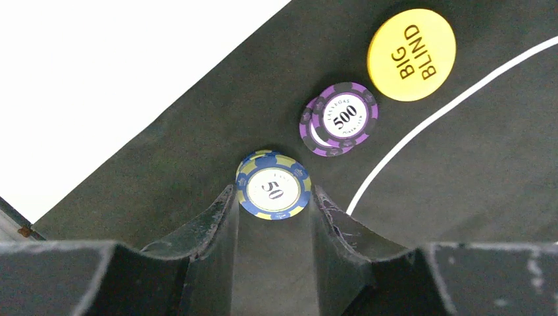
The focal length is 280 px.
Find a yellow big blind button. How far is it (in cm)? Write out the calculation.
Position in the image: (411, 54)
Edges: (380, 27), (444, 82)
Size in the image = √((444 − 380)² + (82 − 27)²) = 84 px
Physical size ≈ 5.1 cm
Distance from the camera = focal length × physical size ÷ size in the image = 280 × 5.1 ÷ 84 = 17.0 cm
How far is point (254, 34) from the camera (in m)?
0.158
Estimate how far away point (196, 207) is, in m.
0.193
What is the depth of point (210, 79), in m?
0.165
